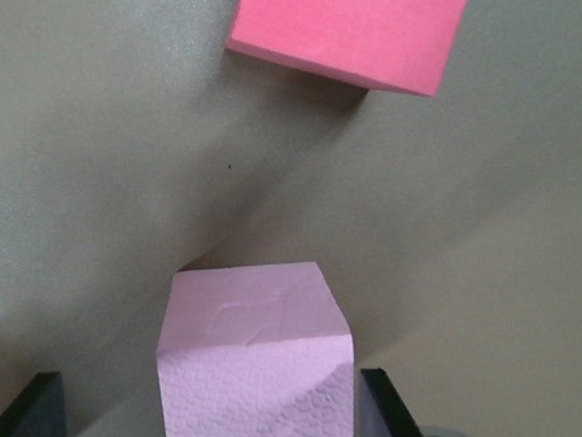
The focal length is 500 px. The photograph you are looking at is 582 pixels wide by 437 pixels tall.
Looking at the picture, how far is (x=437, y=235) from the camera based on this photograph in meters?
0.216

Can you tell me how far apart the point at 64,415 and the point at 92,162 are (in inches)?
3.60

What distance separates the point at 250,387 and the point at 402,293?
0.093 m

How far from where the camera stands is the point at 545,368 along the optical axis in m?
0.242

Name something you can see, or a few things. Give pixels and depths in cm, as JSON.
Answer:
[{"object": "pale pink block", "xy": [256, 387], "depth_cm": 15.4}]

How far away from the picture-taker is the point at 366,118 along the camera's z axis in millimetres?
198

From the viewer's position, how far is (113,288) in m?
0.203

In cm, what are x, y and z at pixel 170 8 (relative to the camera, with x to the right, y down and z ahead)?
(-4.4, -7.7, 17.7)

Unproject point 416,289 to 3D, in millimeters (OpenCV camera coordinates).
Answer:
(53, 30, 222)

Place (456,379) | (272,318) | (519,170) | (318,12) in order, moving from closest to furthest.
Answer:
(318,12)
(272,318)
(519,170)
(456,379)

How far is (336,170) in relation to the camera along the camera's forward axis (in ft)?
0.665

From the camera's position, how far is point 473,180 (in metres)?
0.212

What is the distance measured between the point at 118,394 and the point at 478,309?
16.2 centimetres

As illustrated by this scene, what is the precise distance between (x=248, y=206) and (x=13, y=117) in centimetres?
9.6

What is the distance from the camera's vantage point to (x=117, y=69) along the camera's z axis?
0.180 m

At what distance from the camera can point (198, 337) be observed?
0.508 ft

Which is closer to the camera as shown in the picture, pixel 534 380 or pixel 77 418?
pixel 77 418

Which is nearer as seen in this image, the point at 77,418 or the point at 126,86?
the point at 126,86
